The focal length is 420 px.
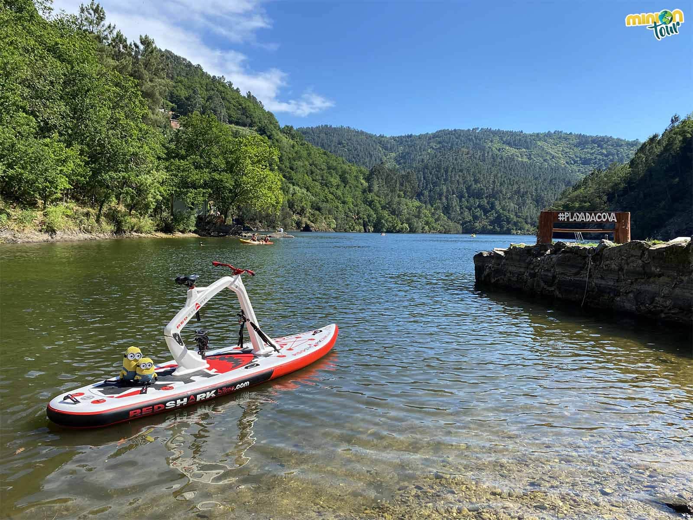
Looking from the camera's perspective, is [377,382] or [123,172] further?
[123,172]

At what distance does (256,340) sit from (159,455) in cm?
447

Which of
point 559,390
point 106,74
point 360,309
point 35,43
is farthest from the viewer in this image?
point 106,74

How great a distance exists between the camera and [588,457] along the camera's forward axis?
6980 millimetres

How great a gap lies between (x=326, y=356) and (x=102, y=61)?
297 feet

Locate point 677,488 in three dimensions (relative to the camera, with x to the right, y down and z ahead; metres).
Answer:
(4.83, 3.33, 6.13)

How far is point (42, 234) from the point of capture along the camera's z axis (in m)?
45.2

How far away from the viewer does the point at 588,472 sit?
6488 mm

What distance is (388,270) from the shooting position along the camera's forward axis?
36.8 meters

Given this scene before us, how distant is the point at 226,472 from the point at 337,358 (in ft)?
20.2

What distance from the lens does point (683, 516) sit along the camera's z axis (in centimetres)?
539

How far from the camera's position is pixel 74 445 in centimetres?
695

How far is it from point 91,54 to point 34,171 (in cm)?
2847

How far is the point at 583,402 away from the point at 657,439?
5.56ft

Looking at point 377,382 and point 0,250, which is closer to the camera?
point 377,382

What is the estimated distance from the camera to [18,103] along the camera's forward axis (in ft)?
138

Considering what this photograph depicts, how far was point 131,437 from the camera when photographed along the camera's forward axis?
731 cm

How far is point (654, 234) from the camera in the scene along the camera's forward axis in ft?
251

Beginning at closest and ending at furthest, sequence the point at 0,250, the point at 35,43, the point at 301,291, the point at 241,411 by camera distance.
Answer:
the point at 241,411 → the point at 301,291 → the point at 0,250 → the point at 35,43

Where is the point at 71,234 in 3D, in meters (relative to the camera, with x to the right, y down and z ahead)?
(-32.63, -3.05, 49.75)

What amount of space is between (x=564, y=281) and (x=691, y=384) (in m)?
12.5

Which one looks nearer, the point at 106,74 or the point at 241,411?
the point at 241,411

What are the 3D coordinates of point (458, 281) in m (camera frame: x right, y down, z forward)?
(8.34, 1.57, 31.28)
